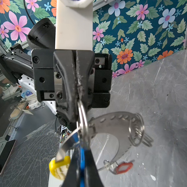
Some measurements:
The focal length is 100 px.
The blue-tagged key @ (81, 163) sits 0.026m from the gripper's fingertips.
